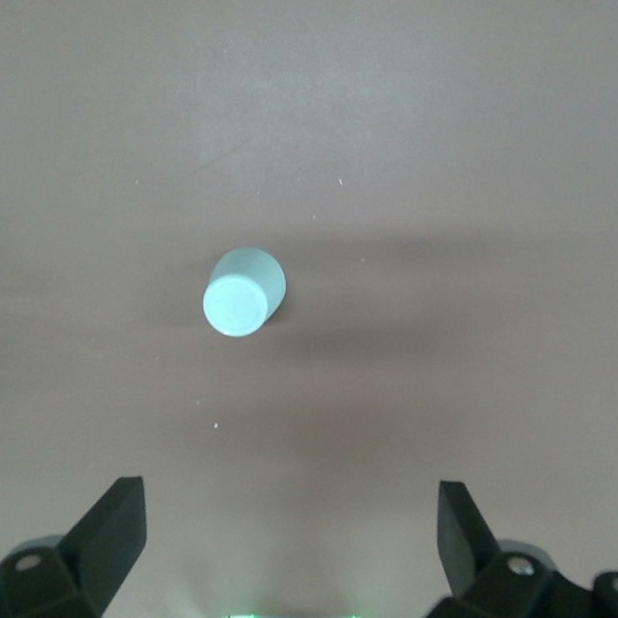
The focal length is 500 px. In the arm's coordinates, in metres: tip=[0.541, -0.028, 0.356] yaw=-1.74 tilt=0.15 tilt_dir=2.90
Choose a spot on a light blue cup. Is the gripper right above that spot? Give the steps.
Light blue cup: at (246, 283)
Spot straight below the gripper: (318, 276)
Offset right in the picture ≈ -0.059 m
Offset up in the picture ≈ 0.011 m
Picture right, in the arm's axes = (cos(yaw), sin(yaw)) = (cos(-1.74), sin(-1.74)) = (-0.168, -0.986)
Picture up, in the arm's axes = (-sin(yaw), cos(yaw)) = (0.986, -0.168)
Move = offset right × picture right + offset up × picture up = -0.059 × (-0.168, -0.986) + 0.011 × (0.986, -0.168) = (0.021, 0.056) m
Goal = tip + move = (0.541, -0.028) + (0.021, 0.056) = (0.562, 0.028) m
Length of the move = √(0.021² + 0.056²) = 0.060 m
Lined up (within 0.02 m)? 0.060 ≥ 0.02, so no
